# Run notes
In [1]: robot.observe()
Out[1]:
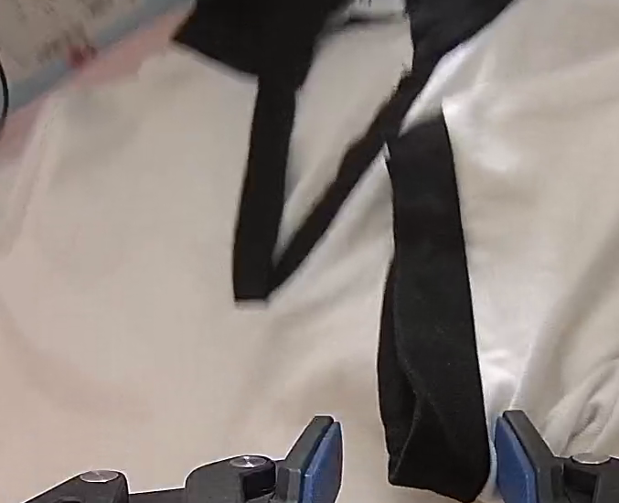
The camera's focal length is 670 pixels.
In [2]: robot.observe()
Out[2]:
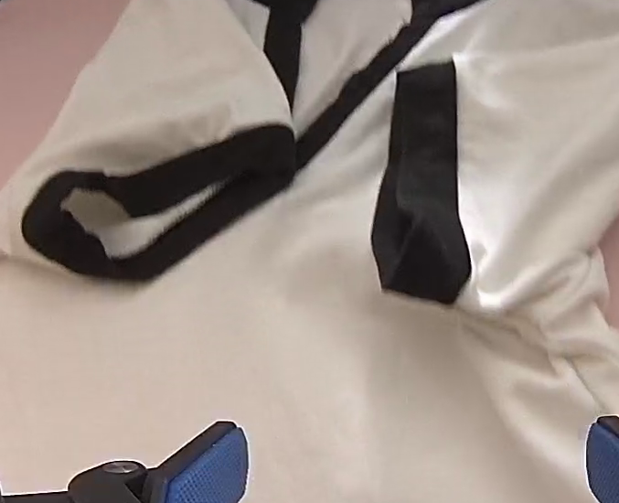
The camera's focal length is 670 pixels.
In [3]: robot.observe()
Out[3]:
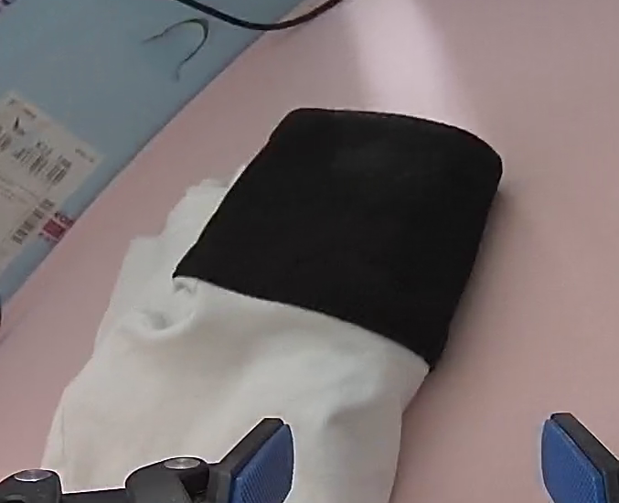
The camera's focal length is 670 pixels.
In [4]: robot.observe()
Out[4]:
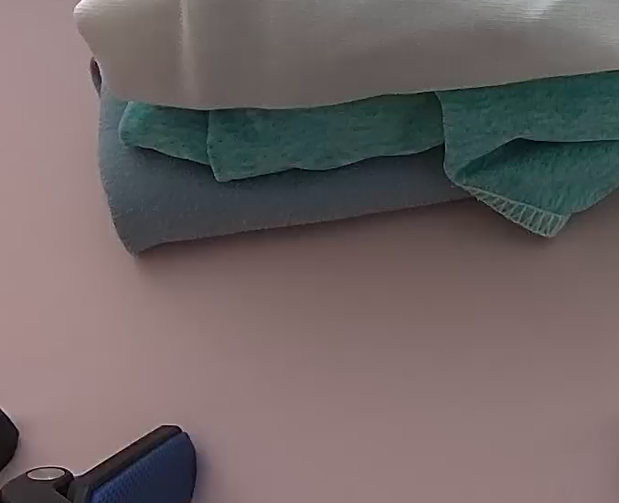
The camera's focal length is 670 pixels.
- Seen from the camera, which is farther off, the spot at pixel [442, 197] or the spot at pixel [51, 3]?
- The spot at pixel [51, 3], by depth.
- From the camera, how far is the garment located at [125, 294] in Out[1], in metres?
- I'd say 0.264 m.
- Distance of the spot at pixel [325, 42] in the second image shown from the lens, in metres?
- The depth is 0.323 m.
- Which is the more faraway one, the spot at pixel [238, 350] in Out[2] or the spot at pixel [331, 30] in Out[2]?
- Farther: the spot at pixel [331, 30] in Out[2]
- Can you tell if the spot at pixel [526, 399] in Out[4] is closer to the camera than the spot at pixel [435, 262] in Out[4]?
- Yes
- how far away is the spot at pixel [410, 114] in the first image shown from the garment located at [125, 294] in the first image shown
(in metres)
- About 0.129 m, straight-line.
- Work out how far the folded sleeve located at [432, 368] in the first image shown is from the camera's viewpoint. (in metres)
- Close to 0.163 m.
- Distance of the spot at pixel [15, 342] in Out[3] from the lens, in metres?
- Looks like 0.419 m.
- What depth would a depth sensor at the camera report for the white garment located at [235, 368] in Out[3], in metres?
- I'd say 0.224 m.
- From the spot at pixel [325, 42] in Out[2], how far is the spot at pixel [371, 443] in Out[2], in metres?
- approx 0.200 m
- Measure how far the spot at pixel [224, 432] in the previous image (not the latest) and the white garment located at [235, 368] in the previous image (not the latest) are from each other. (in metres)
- Somewhere around 0.022 m.
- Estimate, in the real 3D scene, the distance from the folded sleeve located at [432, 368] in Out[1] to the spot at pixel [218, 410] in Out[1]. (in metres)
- About 0.087 m apart.
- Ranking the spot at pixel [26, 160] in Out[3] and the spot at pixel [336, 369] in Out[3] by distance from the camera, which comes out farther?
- It would be the spot at pixel [26, 160] in Out[3].
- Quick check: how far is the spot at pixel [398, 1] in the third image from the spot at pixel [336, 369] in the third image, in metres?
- It's about 0.195 m.
